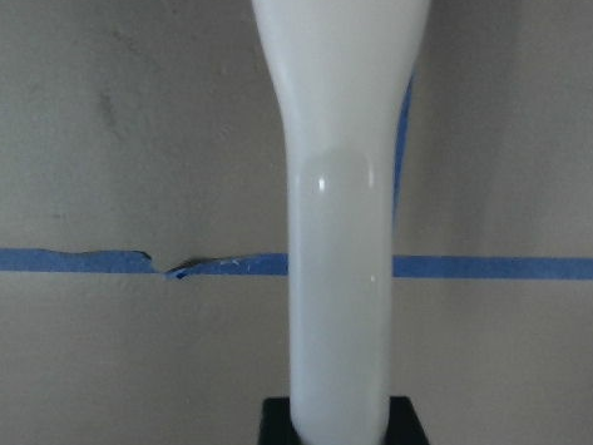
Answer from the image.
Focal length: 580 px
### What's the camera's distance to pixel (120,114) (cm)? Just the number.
18.8

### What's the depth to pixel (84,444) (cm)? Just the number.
26.5

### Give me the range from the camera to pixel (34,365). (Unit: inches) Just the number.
9.5

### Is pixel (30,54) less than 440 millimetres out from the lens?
yep

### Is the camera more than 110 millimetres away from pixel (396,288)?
yep

